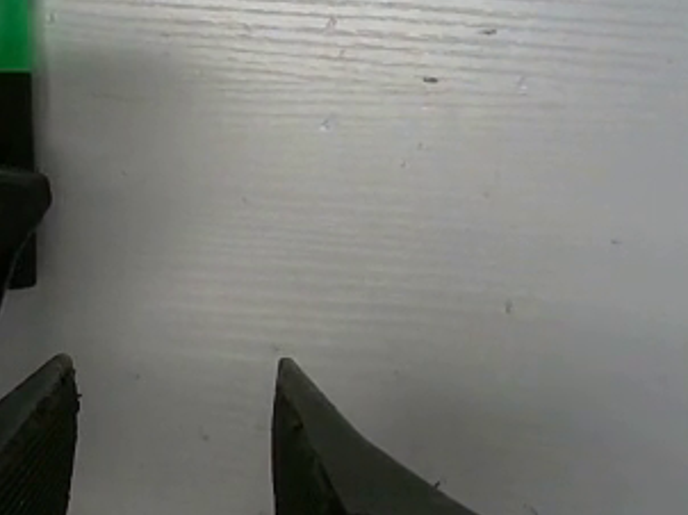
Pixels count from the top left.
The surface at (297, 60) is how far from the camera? Maybe 11.2 inches.
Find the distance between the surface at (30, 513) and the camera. 4.1 inches or so.
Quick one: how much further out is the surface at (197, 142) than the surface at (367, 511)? Around 8.1 inches, I think.
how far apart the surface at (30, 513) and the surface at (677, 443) About 9.1 inches apart.
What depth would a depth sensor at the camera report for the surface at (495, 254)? I'd say 11.2 inches.
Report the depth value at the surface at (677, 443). Its depth is about 11.3 inches.
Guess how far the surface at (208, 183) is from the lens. 11.5 inches from the camera.
